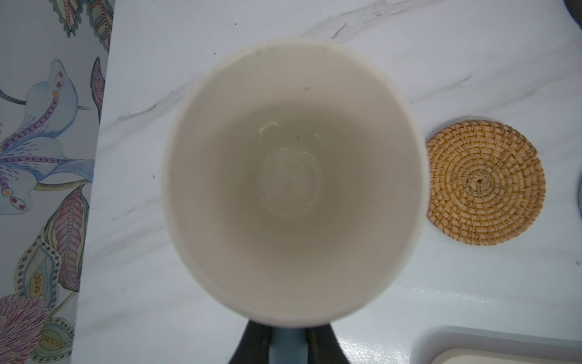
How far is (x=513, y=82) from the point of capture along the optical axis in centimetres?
19.4

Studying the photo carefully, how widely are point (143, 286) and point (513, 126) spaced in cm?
40.2

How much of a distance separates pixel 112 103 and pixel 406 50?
13.01 inches

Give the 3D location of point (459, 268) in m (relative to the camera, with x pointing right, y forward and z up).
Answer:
(0.160, 0.190, -0.079)

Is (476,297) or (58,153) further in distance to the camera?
(58,153)

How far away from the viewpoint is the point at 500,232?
0.183 meters

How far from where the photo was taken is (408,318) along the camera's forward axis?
0.192 m

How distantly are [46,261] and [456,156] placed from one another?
1.538 feet

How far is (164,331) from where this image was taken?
0.216 m

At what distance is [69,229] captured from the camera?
0.269 m

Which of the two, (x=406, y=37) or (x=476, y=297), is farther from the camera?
(x=406, y=37)

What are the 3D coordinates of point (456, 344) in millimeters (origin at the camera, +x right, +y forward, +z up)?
(153, 186, -142)

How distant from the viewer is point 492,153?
0.187 m

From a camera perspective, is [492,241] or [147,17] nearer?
[492,241]

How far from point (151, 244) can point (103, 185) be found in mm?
86

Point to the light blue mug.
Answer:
(290, 179)

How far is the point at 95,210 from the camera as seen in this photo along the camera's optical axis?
233mm

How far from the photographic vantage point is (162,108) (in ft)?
0.761
